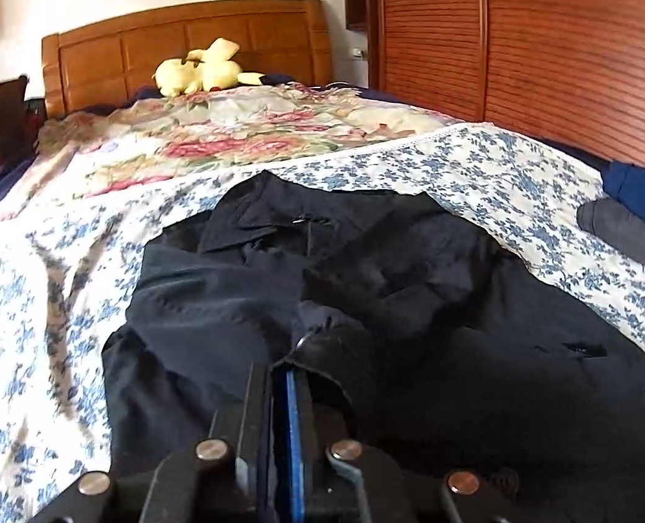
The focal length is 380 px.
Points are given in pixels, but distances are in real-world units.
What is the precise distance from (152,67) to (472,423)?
1.87 metres

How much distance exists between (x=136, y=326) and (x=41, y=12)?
198.0 cm

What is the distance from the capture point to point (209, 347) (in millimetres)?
288

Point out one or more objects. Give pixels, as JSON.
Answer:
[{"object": "wardrobe", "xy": [560, 10]}]

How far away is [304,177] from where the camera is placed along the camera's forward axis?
71.7 cm

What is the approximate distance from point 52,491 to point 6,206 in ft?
2.70

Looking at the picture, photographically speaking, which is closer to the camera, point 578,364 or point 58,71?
point 578,364

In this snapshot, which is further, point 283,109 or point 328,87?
point 328,87

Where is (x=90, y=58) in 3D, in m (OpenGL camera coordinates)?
(-1.072, 0.997, -1.368)

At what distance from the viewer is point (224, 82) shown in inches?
58.91

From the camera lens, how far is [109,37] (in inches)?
53.96

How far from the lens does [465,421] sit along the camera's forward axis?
0.23 metres

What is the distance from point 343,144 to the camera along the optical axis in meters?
0.89

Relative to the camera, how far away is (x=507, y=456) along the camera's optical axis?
207 millimetres

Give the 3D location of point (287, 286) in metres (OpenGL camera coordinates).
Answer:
(-0.035, -0.025, -0.375)

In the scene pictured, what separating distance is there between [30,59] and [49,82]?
0.22 meters

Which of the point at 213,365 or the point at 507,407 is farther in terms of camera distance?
the point at 213,365

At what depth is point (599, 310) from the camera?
0.36m
